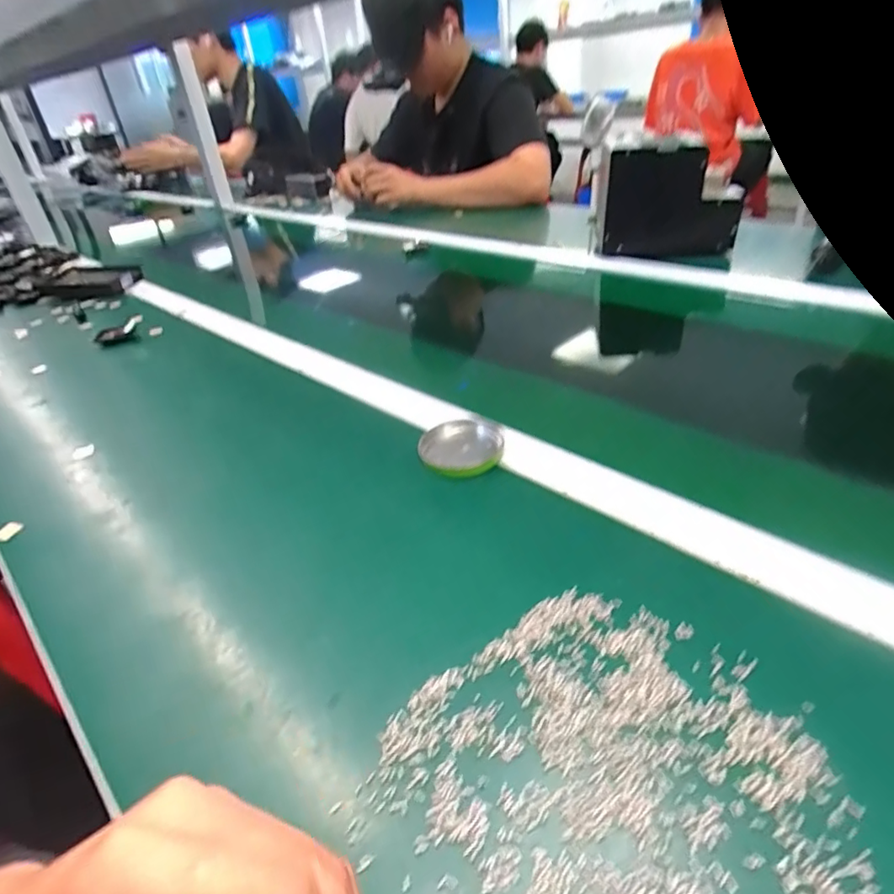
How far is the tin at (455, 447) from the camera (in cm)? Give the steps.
Endpoints: (416, 447), (504, 447)
Physical size ≈ 7.1 cm
Size in pixels = 504 − 416 = 88 px
Focal length ≈ 560 px
Distance = focal length × physical size ÷ size in pixels = 560 × 7.1 ÷ 88 = 45.2 cm
